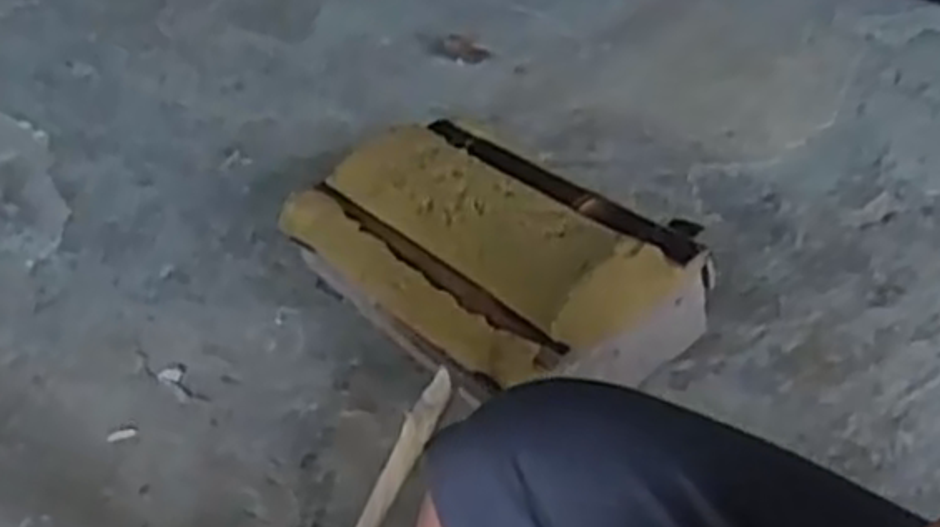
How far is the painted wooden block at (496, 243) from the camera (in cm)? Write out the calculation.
Edge pixels: (302, 191), (684, 354)
True size: about 36.6 cm
Apparent size = sqrt((684 - 302)^2 + (354 - 191)^2) = 415 px
Focal length: about 1150 px
Distance = focal length * true size / apparent size = 1150 * 36.6 / 415 = 101.4 cm
